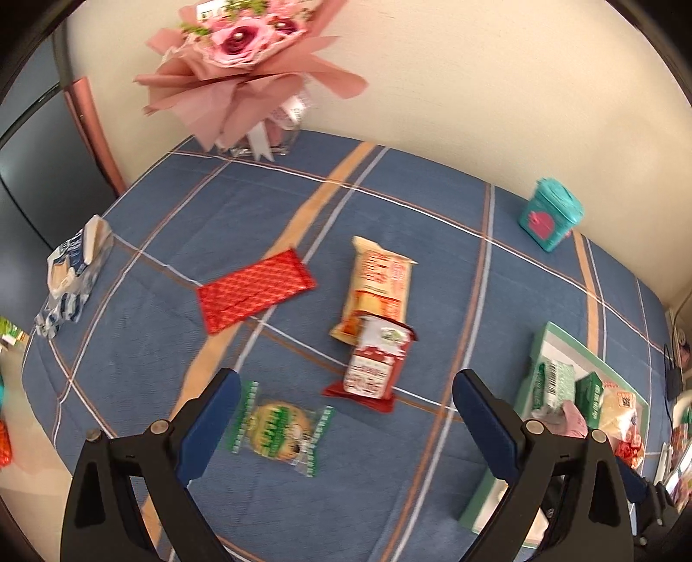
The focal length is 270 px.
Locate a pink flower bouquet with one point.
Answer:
(242, 56)

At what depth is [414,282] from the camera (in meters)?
0.278

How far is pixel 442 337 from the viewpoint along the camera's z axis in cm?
25.0

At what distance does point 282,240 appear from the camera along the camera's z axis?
301mm

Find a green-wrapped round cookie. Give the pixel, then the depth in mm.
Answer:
(279, 430), 187 mm

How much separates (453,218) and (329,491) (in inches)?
13.69

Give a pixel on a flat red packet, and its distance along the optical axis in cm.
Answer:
(255, 294), 25.5 cm

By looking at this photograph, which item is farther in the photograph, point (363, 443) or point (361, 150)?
point (361, 150)

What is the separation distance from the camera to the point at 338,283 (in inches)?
10.81

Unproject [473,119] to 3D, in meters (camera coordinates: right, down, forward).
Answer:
(0.222, -0.307, 0.342)

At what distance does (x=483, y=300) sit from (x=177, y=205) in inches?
17.46

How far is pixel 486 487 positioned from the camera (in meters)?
0.162

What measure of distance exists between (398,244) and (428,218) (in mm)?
66

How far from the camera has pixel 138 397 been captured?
0.656 feet

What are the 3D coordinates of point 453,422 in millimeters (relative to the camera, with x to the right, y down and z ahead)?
(99, 115, 210)

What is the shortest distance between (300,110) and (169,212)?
244mm

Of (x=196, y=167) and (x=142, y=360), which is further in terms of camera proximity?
(x=196, y=167)

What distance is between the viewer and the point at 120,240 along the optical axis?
30.1 centimetres

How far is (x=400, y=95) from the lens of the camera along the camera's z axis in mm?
361

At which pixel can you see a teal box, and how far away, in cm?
[551,214], 27.7 cm
